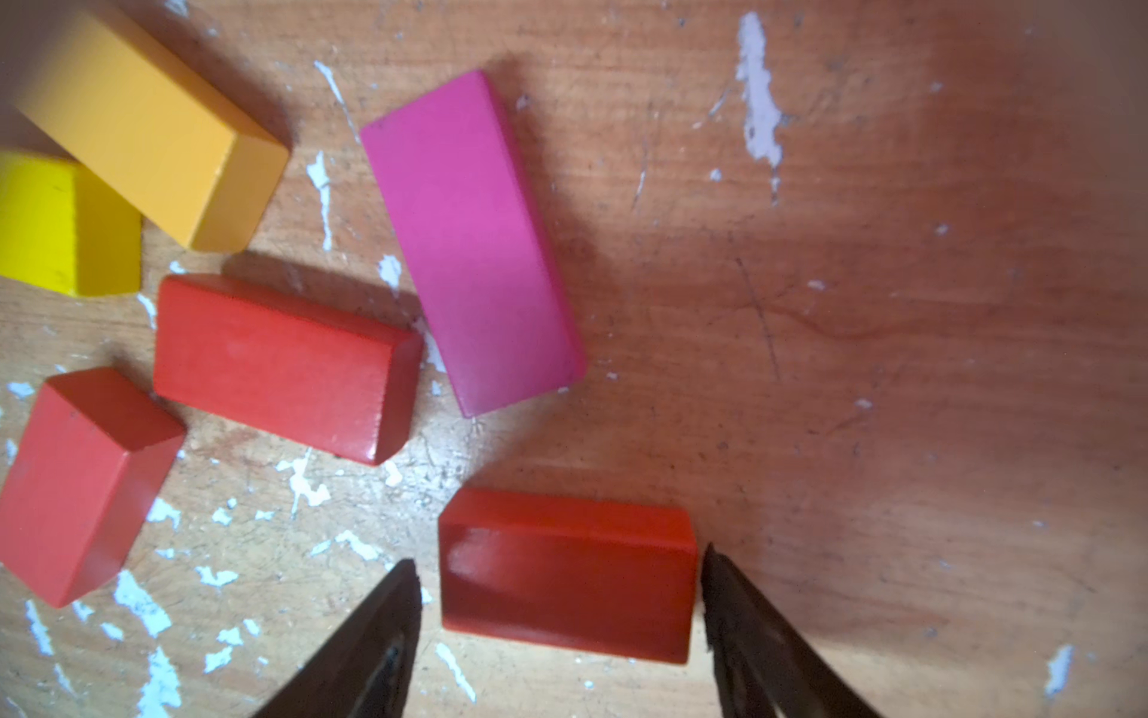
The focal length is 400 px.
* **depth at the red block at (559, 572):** 9 cm
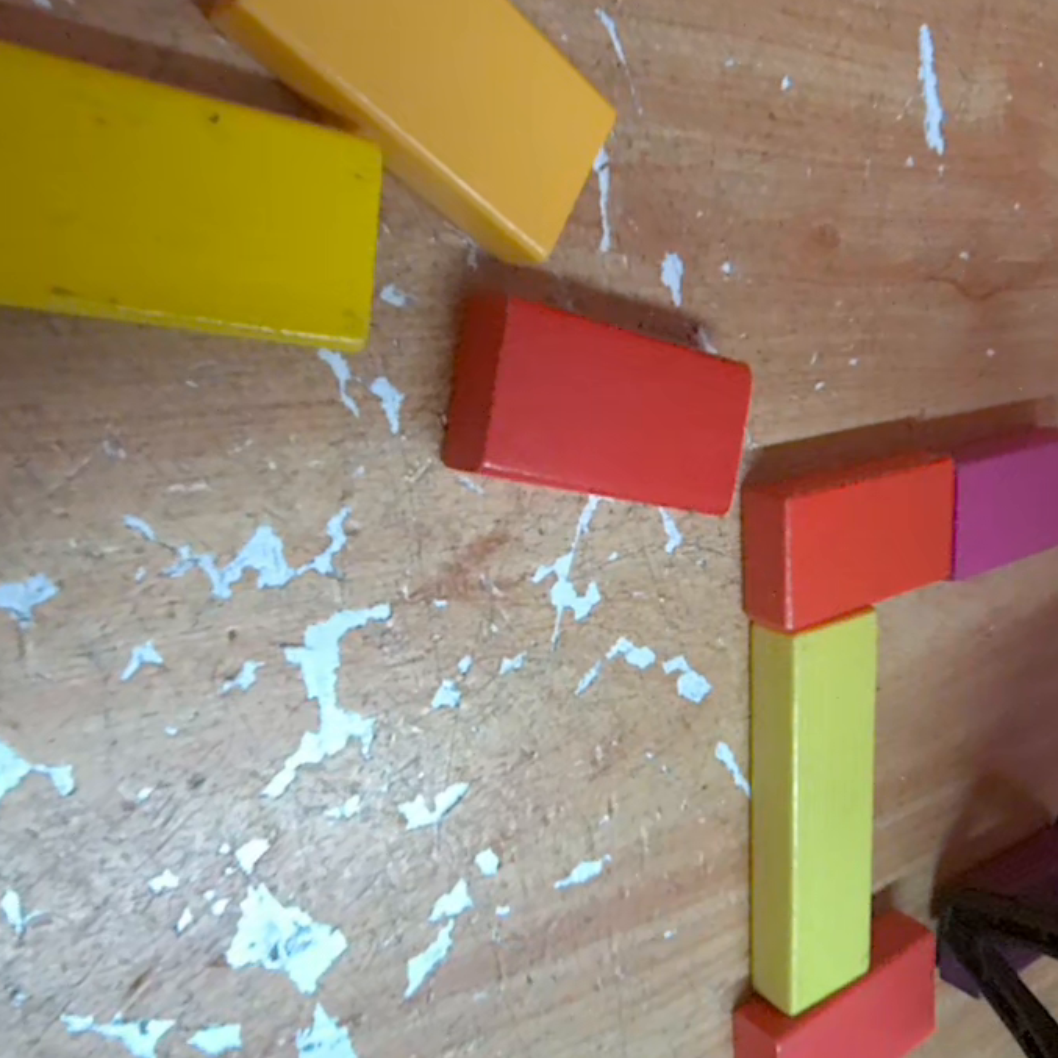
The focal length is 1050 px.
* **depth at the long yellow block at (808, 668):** 23 cm
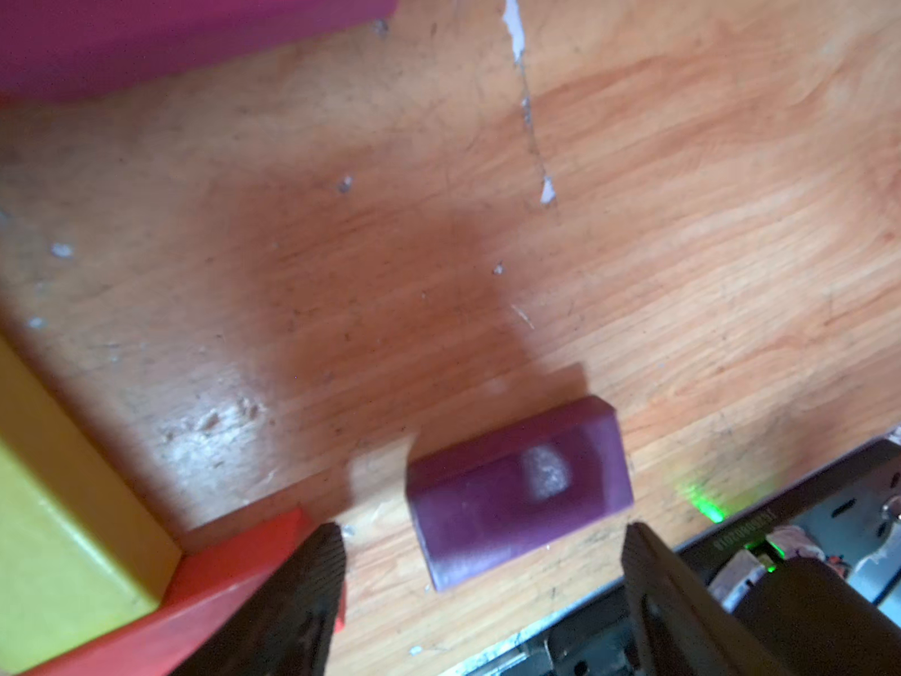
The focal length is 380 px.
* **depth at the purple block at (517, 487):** 10 cm
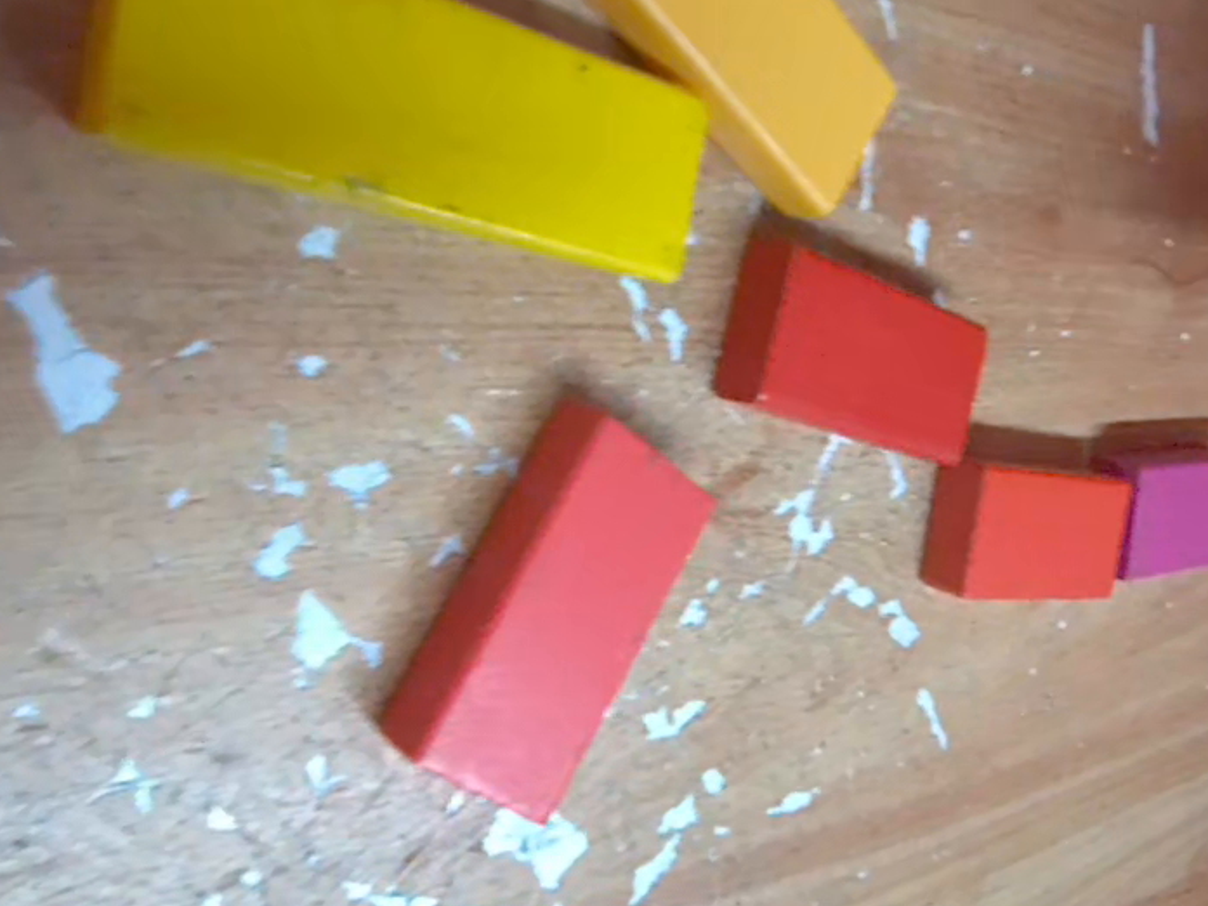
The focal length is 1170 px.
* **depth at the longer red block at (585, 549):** 19 cm
